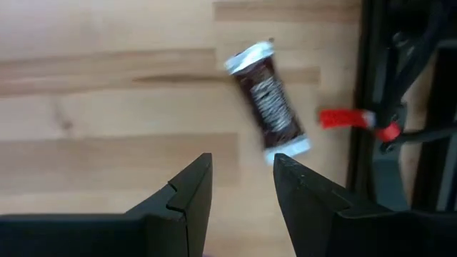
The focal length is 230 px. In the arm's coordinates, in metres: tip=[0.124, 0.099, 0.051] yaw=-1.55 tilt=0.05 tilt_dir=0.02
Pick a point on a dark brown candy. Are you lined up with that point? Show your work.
Dark brown candy: at (268, 103)
Spot straight below the gripper: (241, 128)
Error right in the image: about 0.016 m
Error up in the image: about 0.020 m
Image right, in the arm's axes = (cos(yaw), sin(yaw)) = (cos(-1.55), sin(-1.55)) = (0.021, -1.000)
Image up, in the arm's axes = (-sin(yaw), cos(yaw)) = (1.000, 0.021)
Move = error right * image right + error up * image up = 0.016 * (0.021, -1.000) + 0.020 * (1.000, 0.021) = (0.020, -0.016) m
New position = tip + move = (0.124, 0.099) + (0.020, -0.016) = (0.144, 0.083) m
Length of the move = sqrt(0.020^2 + (-0.016)^2) = 0.026 m
Lined up (within 0.02 m)? 0.026 >= 0.02, so no
